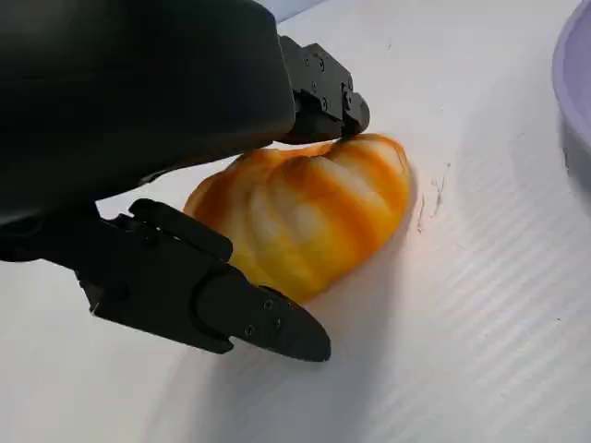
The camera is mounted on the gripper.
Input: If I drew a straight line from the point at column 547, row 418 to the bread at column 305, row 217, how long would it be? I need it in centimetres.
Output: Roughly 8.4 cm
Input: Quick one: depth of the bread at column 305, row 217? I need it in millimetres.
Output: Roughly 121 mm
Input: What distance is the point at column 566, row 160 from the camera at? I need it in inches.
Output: Roughly 5.1 in
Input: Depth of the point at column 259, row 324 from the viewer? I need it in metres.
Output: Roughly 0.097 m
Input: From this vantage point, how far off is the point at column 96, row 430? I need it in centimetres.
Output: Roughly 15.7 cm
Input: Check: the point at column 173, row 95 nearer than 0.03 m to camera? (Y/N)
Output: N
